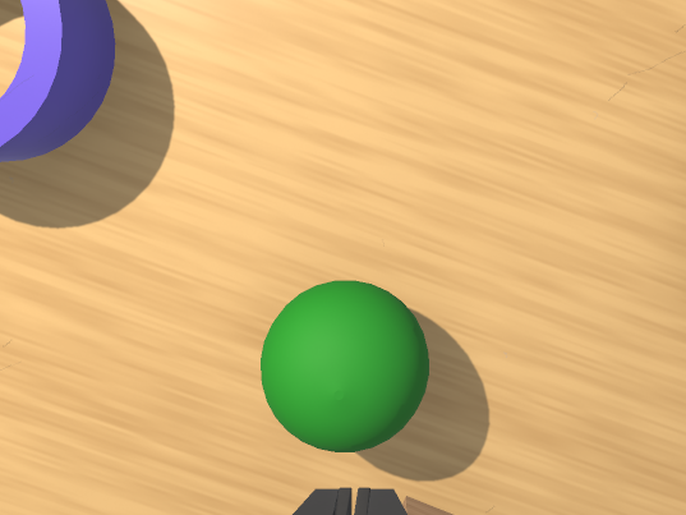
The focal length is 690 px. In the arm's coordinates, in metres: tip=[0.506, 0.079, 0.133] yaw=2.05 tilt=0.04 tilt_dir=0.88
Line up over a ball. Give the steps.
Ball: at (344, 366)
Going straight down, the gripper lands at: (375, 323)
Gap right in the picture ≈ -0.011 m
Gap up in the picture ≈ -0.013 m
Picture right, in the arm's axes = (cos(yaw), sin(yaw)) = (cos(2.05), sin(2.05)) = (-0.461, 0.887)
Picture up, in the arm's axes = (-sin(yaw), cos(yaw)) = (-0.887, -0.461)
Move = gap right × picture right + gap up × picture up = -0.011 × (-0.461, 0.887) + (-0.013) × (-0.887, -0.461) = (0.017, -0.004) m
New position = tip + move = (0.506, 0.079) + (0.017, -0.004) = (0.523, 0.075) m
Length of the move = √(0.017² + (-0.004)²) = 0.017 m
Lined up before the move (within 0.02 m)? 0.017 < 0.02, so yes
